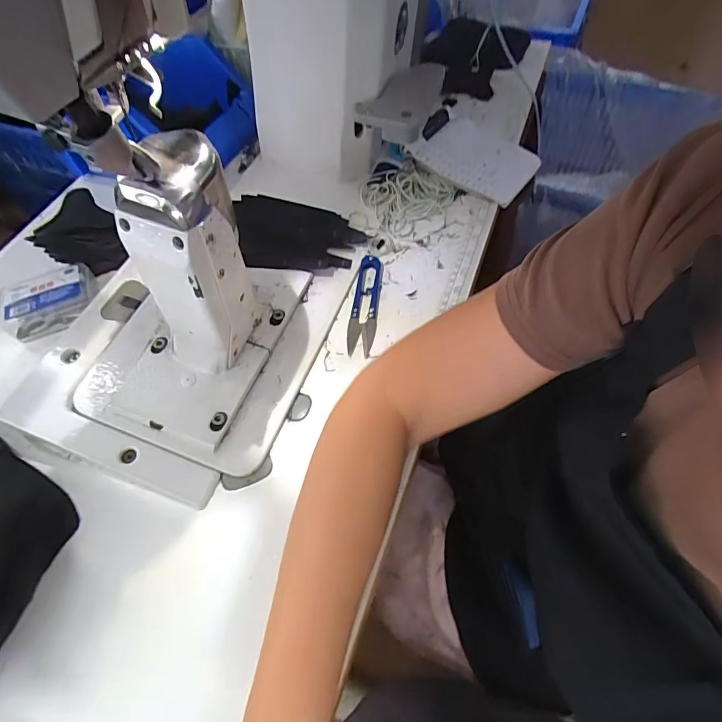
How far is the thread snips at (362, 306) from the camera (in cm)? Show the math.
Endpoints: (368, 254), (351, 356)
Physical size: about 10.4 cm
Size in the image = sqrt((368 - 351)^2 + (356 - 254)^2) = 103 px
Focal length: about 440 px
Distance from the camera = focal length * physical size / size in the image = 440 * 10.4 / 103 = 44.4 cm
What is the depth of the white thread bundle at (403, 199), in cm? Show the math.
Endpoints: (361, 195), (457, 195)
Physical size: about 11.4 cm
Size in the image = 457 - 361 = 96 px
Distance from the camera = focal length * physical size / size in the image = 440 * 11.4 / 96 = 52.2 cm
